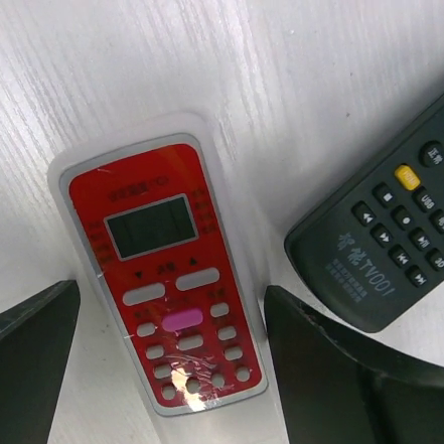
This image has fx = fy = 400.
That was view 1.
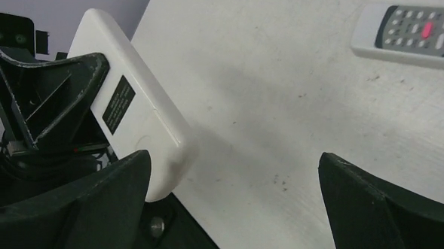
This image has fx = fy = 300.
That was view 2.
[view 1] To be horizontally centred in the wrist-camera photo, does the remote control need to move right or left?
left

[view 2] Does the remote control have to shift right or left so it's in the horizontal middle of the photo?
right

